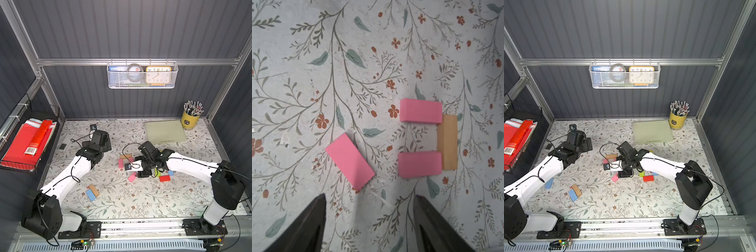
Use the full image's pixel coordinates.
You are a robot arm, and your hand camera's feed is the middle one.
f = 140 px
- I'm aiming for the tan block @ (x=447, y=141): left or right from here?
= right
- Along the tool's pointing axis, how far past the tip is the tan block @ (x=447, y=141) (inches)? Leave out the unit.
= 4.4
